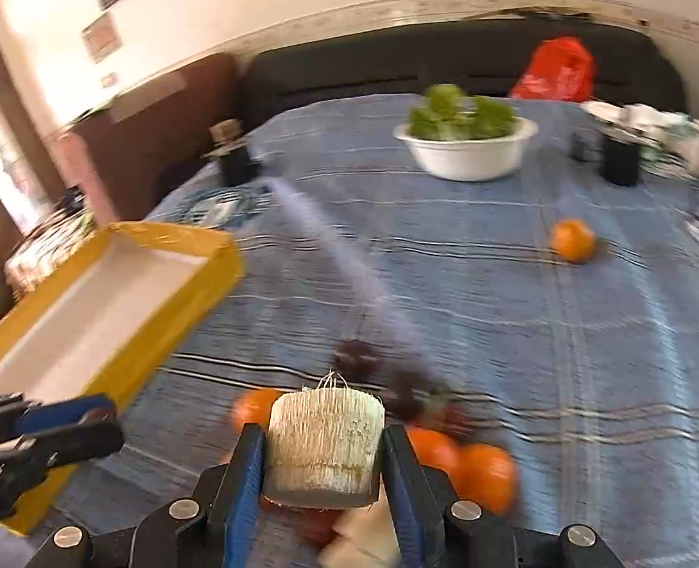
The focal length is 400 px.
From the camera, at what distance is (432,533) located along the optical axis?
0.226ft

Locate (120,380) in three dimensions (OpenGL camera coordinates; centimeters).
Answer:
(-16.7, -6.7, -24.8)

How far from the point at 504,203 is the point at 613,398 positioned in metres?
0.226

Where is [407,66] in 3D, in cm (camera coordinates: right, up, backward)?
(24.0, 86.9, -138.9)

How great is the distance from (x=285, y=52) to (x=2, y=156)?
8.119 ft

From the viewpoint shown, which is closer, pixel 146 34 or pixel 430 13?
pixel 430 13

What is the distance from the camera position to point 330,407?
10.8 cm

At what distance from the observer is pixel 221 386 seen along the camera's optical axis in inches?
10.39

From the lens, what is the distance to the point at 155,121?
53.45 inches

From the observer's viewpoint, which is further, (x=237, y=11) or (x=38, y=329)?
(x=237, y=11)

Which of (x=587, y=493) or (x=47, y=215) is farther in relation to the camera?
(x=47, y=215)

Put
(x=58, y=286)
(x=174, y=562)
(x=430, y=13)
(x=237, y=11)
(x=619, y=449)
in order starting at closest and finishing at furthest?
(x=174, y=562), (x=619, y=449), (x=58, y=286), (x=430, y=13), (x=237, y=11)

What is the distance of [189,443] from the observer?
0.754 feet

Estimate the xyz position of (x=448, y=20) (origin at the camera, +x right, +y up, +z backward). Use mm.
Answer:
(431, 1117, -1357)

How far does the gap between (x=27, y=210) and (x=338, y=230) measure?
3.319 m

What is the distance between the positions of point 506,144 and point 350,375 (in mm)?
278

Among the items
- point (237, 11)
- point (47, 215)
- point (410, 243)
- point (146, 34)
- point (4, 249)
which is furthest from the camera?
point (47, 215)

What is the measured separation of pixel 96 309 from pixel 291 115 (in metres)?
0.536

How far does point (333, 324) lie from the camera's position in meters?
0.288

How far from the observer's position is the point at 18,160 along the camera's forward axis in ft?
7.352

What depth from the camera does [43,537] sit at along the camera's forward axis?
0.569 feet

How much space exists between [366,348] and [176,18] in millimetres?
2280

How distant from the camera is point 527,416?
200 mm
